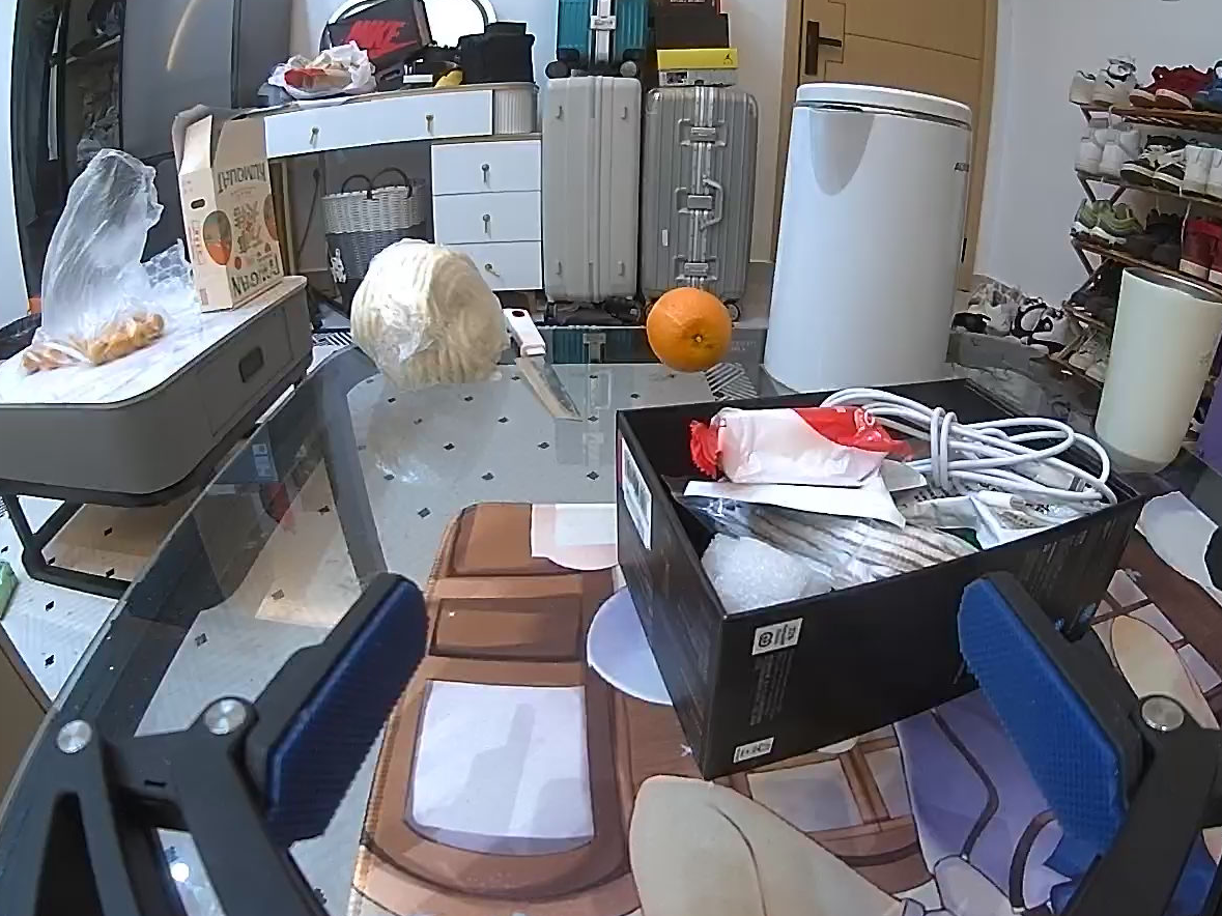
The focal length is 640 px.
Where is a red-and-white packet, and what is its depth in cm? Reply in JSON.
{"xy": [840, 445], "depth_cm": 20.1}
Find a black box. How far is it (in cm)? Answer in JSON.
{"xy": [788, 679], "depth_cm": 16.0}
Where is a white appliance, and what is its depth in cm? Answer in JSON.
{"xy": [880, 160], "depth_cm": 38.3}
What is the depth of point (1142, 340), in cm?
34.1
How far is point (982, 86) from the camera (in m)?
2.29
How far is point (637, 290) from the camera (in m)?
2.01
